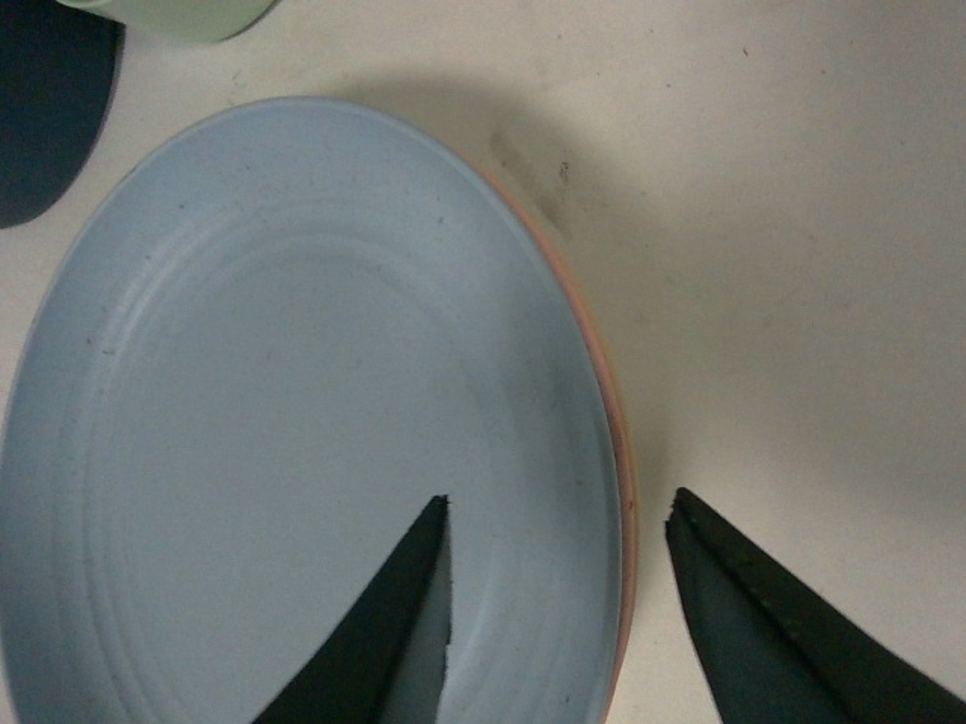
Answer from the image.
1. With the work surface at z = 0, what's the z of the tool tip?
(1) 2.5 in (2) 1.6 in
1
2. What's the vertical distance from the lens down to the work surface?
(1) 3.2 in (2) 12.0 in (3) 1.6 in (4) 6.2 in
4
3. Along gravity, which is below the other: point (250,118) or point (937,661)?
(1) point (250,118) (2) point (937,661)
2
